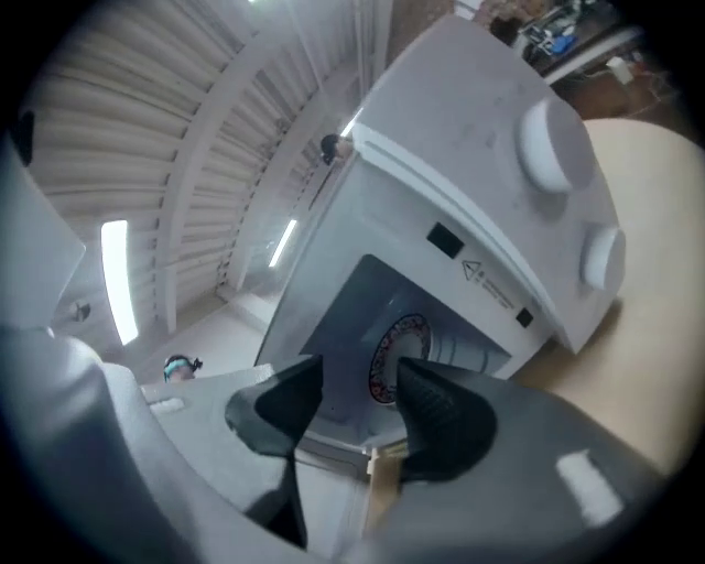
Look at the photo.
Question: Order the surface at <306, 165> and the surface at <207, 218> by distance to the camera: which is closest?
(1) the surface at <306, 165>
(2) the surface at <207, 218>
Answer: (2)

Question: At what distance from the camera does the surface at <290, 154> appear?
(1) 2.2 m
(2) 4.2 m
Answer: (1)

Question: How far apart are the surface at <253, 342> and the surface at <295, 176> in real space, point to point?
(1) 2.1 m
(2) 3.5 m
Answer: (2)

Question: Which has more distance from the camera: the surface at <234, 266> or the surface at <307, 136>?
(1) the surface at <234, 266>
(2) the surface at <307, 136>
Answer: (1)

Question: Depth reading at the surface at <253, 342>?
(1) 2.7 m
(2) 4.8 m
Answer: (1)

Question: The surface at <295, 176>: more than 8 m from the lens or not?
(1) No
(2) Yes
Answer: (1)

